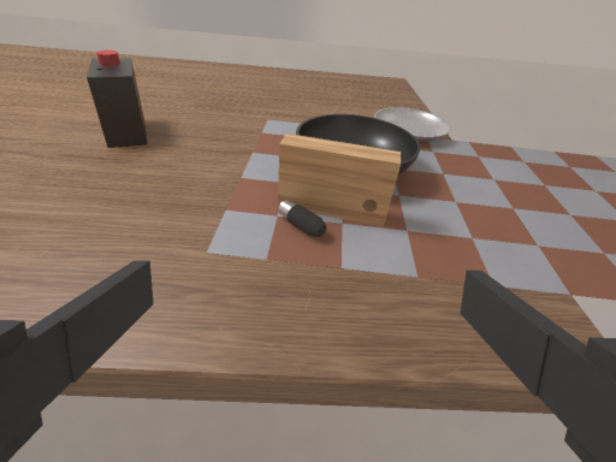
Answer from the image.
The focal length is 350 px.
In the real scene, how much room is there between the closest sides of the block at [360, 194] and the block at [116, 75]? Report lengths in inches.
roughly 6.8 inches

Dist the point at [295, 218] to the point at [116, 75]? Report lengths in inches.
roughly 9.0 inches

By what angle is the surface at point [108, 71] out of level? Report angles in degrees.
roughly 2 degrees

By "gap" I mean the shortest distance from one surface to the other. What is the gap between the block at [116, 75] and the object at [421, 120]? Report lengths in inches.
roughly 10.8 inches

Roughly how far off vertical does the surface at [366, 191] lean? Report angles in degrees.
roughly 0 degrees

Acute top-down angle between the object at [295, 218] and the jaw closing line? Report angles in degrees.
roughly 42 degrees

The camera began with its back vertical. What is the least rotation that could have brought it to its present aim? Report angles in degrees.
roughly 39 degrees

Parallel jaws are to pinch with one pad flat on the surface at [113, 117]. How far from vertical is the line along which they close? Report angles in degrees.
roughly 90 degrees

